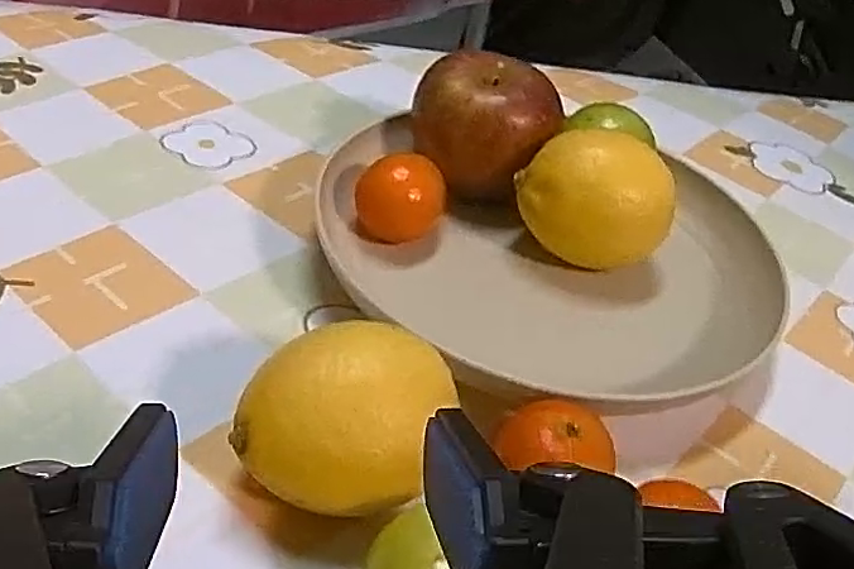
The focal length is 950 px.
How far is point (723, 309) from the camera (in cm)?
36.4
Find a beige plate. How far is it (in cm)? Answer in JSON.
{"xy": [662, 329], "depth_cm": 35.4}
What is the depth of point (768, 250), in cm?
36.6
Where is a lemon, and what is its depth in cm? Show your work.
Pixel: (331, 420)
Edge pixels: (304, 509), (380, 323)
Apparent size = sqrt((380 - 304)^2 + (509 - 323)^2) = 201 px
True size ≈ 5.6 cm
Distance from the camera = focal length * true size / apparent size = 950 * 5.6 / 201 = 26.5 cm
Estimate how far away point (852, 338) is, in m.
0.364
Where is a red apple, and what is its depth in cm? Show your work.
Pixel: (487, 111)
Edge pixels: (441, 171), (520, 61)
Apparent size = sqrt((520 - 441)^2 + (171 - 61)^2) = 135 px
True size ≈ 5.9 cm
Distance from the camera = focal length * true size / apparent size = 950 * 5.9 / 135 = 41.5 cm
